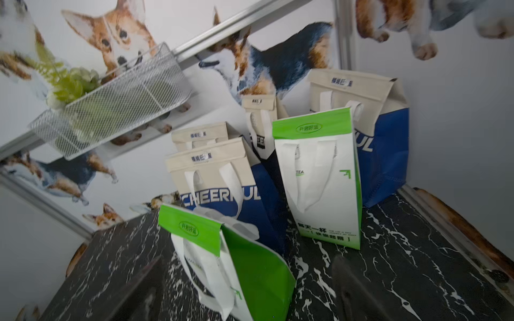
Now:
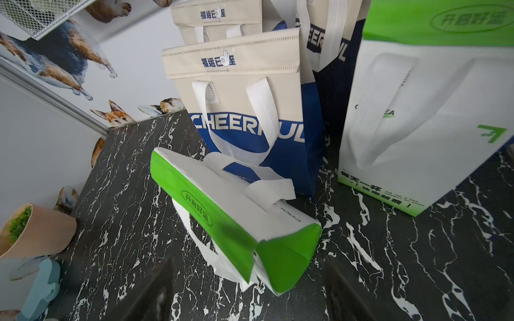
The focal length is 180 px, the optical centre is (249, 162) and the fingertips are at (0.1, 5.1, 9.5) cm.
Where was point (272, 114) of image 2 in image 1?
[236, 182]
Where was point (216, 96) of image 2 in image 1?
[201, 179]
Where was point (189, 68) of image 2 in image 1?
[183, 163]
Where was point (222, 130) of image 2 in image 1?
[206, 203]
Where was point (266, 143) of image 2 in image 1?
[236, 206]
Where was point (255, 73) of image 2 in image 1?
[223, 160]
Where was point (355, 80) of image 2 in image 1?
[278, 158]
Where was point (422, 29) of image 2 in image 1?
[294, 133]
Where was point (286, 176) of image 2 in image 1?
[251, 223]
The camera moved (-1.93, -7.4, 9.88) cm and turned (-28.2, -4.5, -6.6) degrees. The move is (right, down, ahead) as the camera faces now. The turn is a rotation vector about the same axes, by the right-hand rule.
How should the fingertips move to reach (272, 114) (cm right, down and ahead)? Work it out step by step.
Same point in image 1: (236, 182)
Lens distortion: small, but non-square pixels can throw off triangulation
Estimated depth: about 20.6 cm
Right of the camera: about 2.6 cm
Down from the camera: about -5.2 cm
From the fingertips = (right, down, depth) - fingertips = (2.6, -5.2, 20.6) - (0.1, 5.1, 9.5) = (2.5, -10.3, 11.1) cm
Between the fingers? no
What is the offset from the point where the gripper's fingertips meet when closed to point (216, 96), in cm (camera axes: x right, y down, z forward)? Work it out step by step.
Same point in image 1: (201, 179)
Lens distortion: small, but non-square pixels can throw off triangulation
Estimated depth: about 24.6 cm
Right of the camera: about -4.5 cm
Down from the camera: about -8.4 cm
From the fingertips = (right, down, depth) - fingertips = (-4.5, -8.4, 24.6) - (0.1, 5.1, 9.5) = (-4.6, -13.5, 15.1) cm
Between the fingers? no
